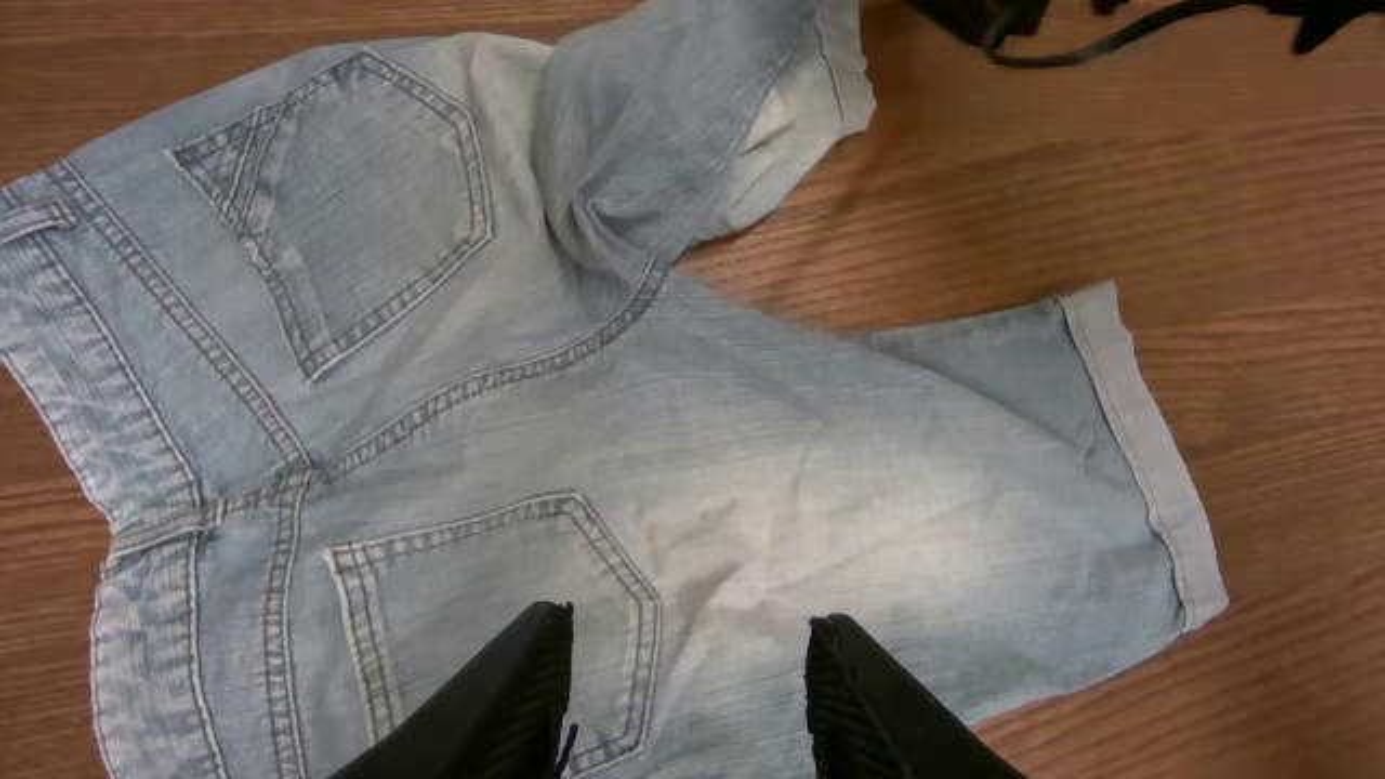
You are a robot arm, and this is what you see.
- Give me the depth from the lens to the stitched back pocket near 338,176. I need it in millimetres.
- Close to 349 millimetres.
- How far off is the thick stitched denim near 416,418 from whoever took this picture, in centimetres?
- Estimated at 33.6 centimetres.
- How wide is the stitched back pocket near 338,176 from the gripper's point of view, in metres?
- Probably around 0.126 metres.
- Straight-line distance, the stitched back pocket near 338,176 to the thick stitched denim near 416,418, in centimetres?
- Somewhere around 12.9 centimetres.
